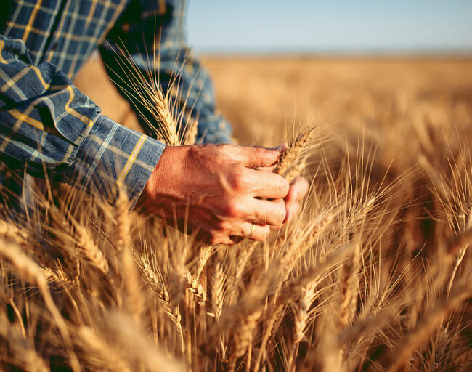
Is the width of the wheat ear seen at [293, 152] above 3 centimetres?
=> no
